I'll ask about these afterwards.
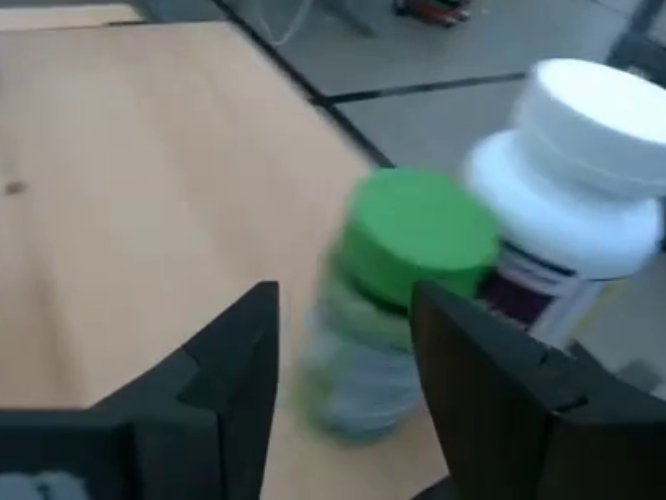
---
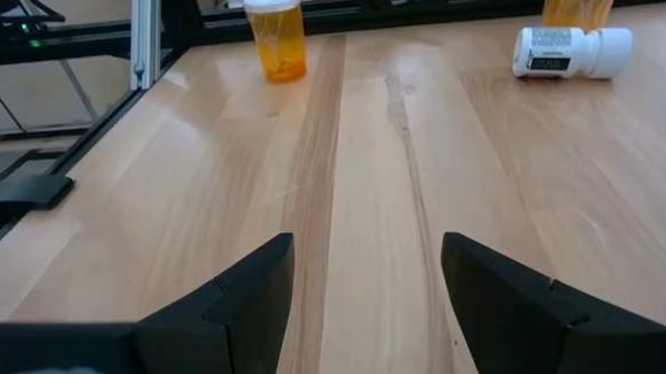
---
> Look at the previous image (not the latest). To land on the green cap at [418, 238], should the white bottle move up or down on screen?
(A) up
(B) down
B
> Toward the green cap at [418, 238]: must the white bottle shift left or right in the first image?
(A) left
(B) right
A
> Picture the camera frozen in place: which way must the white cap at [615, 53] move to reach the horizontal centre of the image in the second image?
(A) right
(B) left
B
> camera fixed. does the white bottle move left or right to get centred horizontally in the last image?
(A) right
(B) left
B
